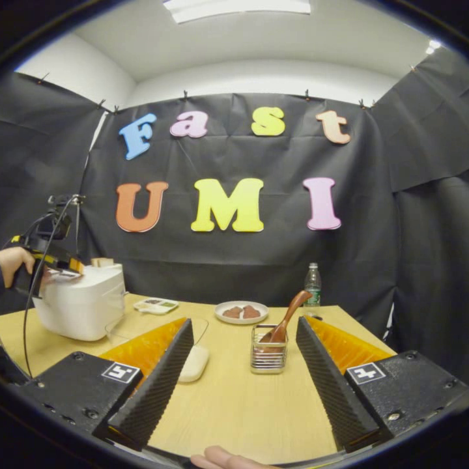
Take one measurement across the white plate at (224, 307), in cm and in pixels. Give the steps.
Real span ≈ 20.1 cm
Edges: (215, 312), (268, 312)
Apparent span = 268 - 215 = 53 px
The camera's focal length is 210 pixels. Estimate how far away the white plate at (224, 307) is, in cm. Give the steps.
Distance from the camera = focal length · real span / apparent span = 210 · 20.1 / 53 = 79.6 cm
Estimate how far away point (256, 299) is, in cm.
98.0
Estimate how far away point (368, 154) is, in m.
0.998
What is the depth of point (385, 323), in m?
0.920
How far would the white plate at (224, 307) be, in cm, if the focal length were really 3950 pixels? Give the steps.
Distance from the camera = focal length · real span / apparent span = 3950 · 20.1 / 53 = 1498.0 cm
